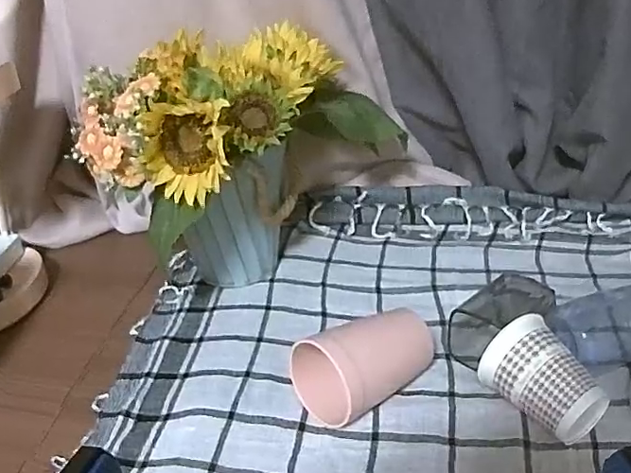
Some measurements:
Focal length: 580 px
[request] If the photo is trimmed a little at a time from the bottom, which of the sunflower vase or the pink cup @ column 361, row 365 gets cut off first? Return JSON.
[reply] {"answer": "the pink cup"}
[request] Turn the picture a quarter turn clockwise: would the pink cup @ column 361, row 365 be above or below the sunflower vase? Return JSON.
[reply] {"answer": "below"}
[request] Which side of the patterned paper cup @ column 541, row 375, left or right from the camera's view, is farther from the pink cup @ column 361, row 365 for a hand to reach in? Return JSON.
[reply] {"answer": "right"}
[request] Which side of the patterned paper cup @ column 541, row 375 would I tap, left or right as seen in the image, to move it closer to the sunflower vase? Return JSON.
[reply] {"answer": "right"}
